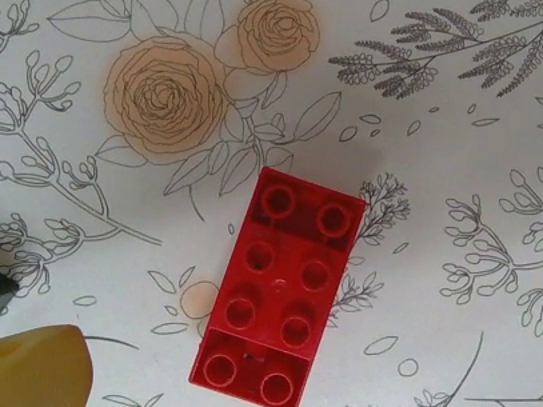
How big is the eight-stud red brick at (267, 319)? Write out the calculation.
True size: about 6.2 cm
Edges: (241, 398), (314, 185)
Size in the image = sqrt((314 - 241)^2 + (398 - 185)^2) = 225 px
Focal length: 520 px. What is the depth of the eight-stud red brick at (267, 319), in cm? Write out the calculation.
Depth = focal length * true size / size in the image = 520 * 6.2 / 225 = 14.3 cm
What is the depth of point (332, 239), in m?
0.149
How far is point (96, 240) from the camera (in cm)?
16.2
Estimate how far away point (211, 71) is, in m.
0.167
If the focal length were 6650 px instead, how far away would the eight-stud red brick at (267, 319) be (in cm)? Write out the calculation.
Depth = focal length * true size / size in the image = 6650 * 6.2 / 225 = 183.2 cm
